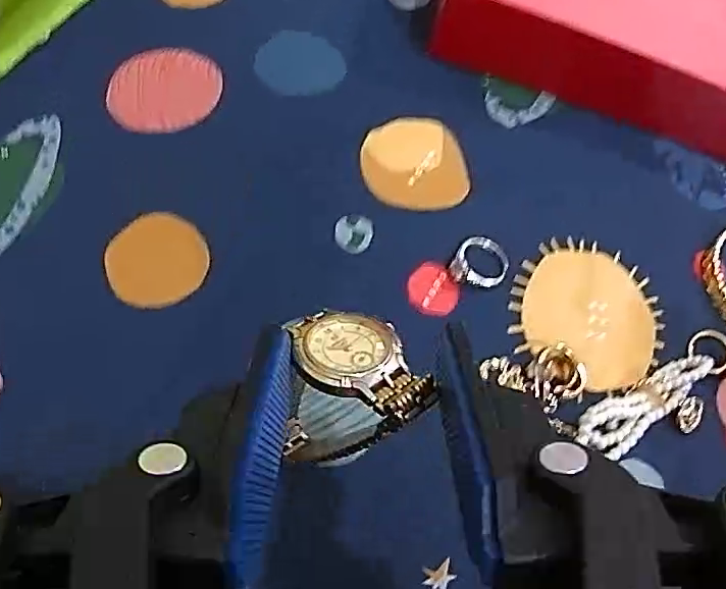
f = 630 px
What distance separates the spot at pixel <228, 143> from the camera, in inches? Approximately 9.2 inches
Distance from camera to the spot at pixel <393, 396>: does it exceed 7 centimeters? Yes
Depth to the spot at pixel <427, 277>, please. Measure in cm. Approximately 22.5 centimeters
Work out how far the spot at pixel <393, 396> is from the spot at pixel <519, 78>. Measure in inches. Approximately 8.2 inches
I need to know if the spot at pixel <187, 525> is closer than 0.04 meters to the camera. No
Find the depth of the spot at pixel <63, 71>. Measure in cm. Approximately 23.3 centimeters
